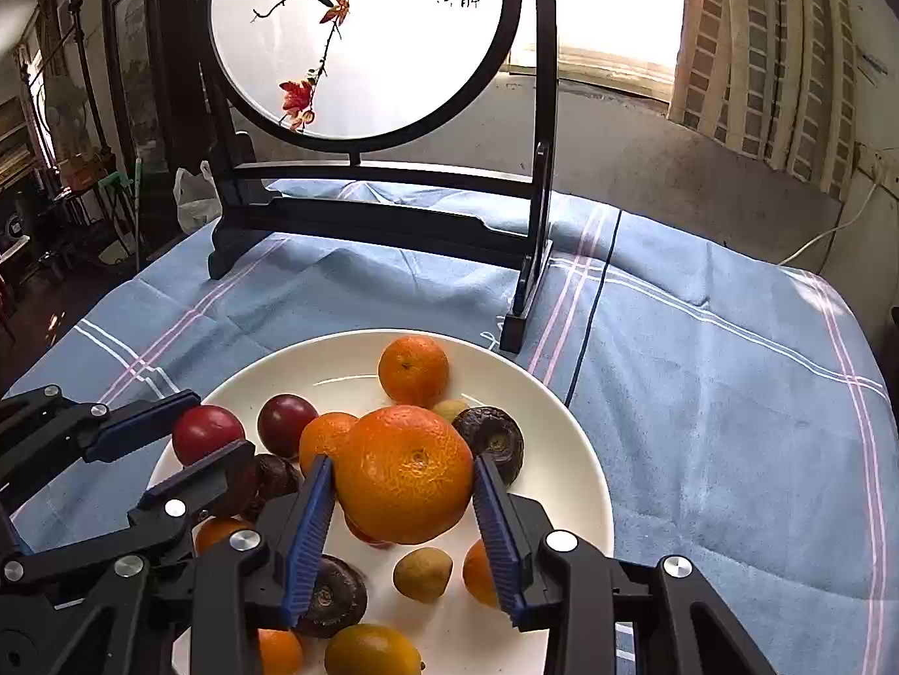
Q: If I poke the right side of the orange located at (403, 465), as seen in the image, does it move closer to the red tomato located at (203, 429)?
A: yes
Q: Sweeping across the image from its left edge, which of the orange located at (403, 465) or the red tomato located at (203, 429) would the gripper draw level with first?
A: the red tomato
